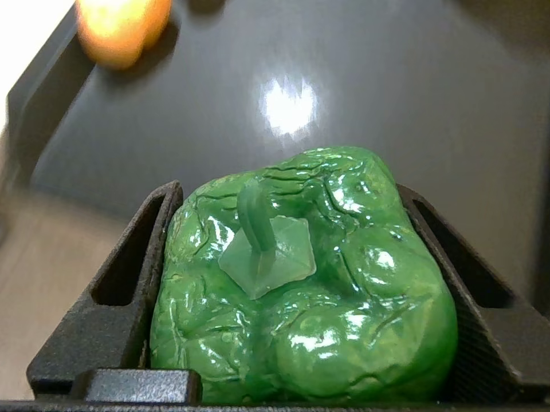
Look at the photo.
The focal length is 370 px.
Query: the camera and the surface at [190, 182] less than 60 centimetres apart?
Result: Yes
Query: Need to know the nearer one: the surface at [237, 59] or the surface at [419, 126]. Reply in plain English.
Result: Of the surface at [419, 126] and the surface at [237, 59], the one nearer the lens is the surface at [419, 126].
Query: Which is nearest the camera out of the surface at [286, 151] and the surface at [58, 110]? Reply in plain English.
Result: Depth-wise, of the surface at [286, 151] and the surface at [58, 110], the nearer is the surface at [286, 151].
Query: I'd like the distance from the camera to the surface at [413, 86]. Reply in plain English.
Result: The z-distance from the camera to the surface at [413, 86] is 27.4 centimetres.
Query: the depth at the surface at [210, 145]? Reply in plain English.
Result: Along the camera's viewing axis, the surface at [210, 145] is 26.6 centimetres out.
